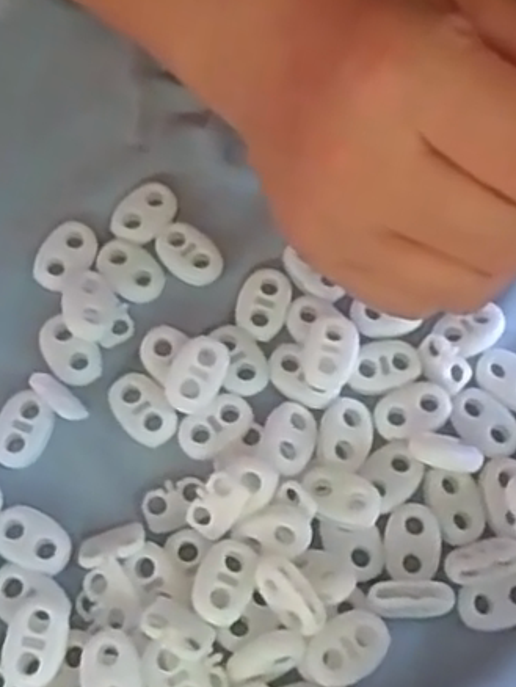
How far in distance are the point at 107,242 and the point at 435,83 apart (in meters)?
0.117

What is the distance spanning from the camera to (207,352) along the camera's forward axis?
256 mm

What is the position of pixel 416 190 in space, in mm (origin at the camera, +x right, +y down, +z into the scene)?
(36, -35, 209)

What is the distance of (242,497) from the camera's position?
0.791ft

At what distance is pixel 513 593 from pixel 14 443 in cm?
14.2

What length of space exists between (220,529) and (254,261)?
0.082 m

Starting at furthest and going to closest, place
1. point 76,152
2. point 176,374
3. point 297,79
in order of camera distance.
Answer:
1. point 76,152
2. point 176,374
3. point 297,79

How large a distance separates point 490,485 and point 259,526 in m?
0.066

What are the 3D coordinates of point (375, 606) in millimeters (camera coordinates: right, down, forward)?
(30, 68, 234)

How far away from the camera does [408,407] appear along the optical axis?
0.261 metres

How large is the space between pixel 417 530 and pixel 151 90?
16.3cm

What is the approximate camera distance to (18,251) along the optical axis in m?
0.273

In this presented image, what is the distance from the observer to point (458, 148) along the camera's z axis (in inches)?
7.94

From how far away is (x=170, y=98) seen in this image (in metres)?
0.296

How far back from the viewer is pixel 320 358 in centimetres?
25.7

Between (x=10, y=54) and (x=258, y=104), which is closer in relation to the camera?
(x=258, y=104)

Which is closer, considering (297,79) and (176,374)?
(297,79)

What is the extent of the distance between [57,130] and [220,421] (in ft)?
0.355

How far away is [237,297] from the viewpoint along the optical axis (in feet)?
0.891

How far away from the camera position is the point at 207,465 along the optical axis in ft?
0.837

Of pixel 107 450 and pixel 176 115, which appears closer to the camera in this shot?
pixel 107 450

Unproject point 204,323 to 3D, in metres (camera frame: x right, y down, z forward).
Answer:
(-0.016, -0.006, 0.267)

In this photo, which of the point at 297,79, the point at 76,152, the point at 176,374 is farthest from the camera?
the point at 76,152
